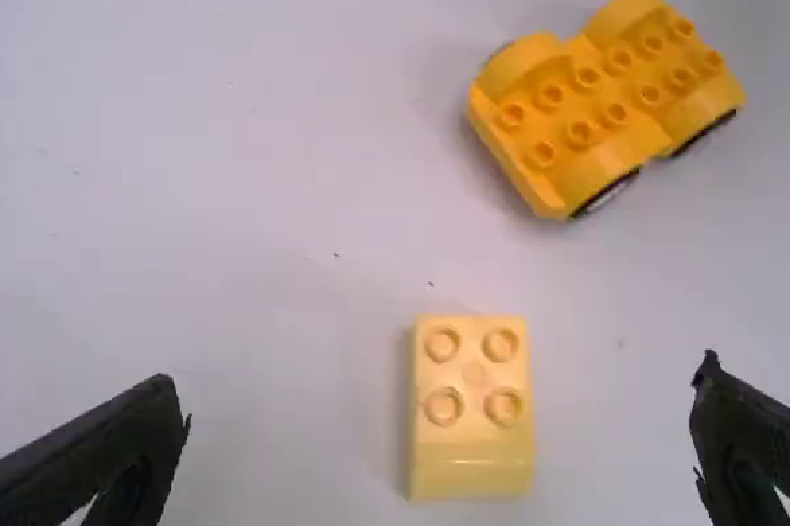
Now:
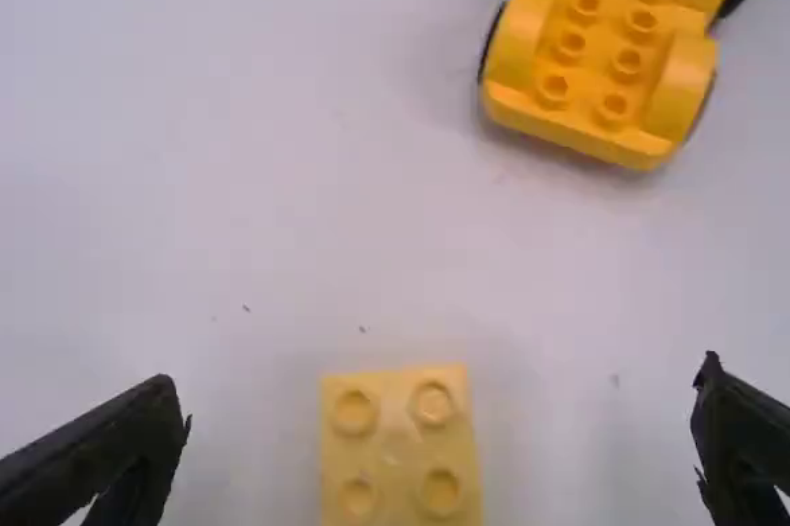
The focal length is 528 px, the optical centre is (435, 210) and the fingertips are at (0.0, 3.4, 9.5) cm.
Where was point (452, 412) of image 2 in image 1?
[515, 351]
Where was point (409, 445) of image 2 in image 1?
[483, 371]
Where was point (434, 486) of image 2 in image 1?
[501, 403]
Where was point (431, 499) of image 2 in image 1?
[499, 412]
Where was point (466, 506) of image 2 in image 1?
[524, 420]
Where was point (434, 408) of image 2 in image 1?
[501, 347]
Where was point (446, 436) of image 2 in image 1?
[510, 368]
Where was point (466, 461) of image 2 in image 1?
[526, 387]
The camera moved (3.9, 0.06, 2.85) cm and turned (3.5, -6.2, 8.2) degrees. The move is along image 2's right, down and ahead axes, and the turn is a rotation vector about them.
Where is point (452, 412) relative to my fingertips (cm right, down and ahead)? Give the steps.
In image 1: (515, 351)
Lens distortion: small
Without the rotation = (515, 351) rotated by (-3.5, 6.2, -8.2) degrees = (599, 372)
Shift in x = 599 − 452 = 147 px
Pixels from centre = 599 − 435 = 164 px
Depth = (focal length × move right − pixels from centre × move ahead) / shift = (528 × 3.9 − 164 × 2.85) / 147 = (2059.2 − 467.4) / 147 = 1591.8 / 147 = 10.8 cm
Right of the camera = (x − centre x) × depth / focal length = (452 − 435) × 10.8 / 528 = 0.3 cm
Down from the camera = (y − centre y) × depth / focal length = (412 − 210) × 10.8 / 528 = 4.1 cm
Offset = (right, down, depth) − fingertips = (0.3, 4.1, 10.8) − (0.0, 3.4, 9.5) = (0.3, 0.7, 1.3) cm
Between the fingers? maybe
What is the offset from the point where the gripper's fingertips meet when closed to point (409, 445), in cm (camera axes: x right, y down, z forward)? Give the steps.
In image 1: (483, 371)
Lens distortion: small
Without the rotation = (483, 371) rotated by (-3.5, 6.2, -8.2) degrees = (569, 397)
Shift in x = 569 − 409 = 160 px
Pixels from centre = 569 − 435 = 134 px
Depth = (focal length × move right − pixels from centre × move ahead) / shift = (528 × 3.9 − 134 × 2.85) / 160 = (2059.2 − 381.9) / 160 = 1677.3 / 160 = 10.5 cm
Right of the camera = (x − centre x) × depth / focal length = (409 − 435) × 10.5 / 528 = -0.5 cm
Down from the camera = (y − centre y) × depth / focal length = (445 − 210) × 10.5 / 528 = 4.7 cm
Offset = (right, down, depth) − fingertips = (-0.5, 4.7, 10.5) − (0.0, 3.4, 9.5) = (-0.5, 1.3, 1.0) cm
Between the fingers? maybe
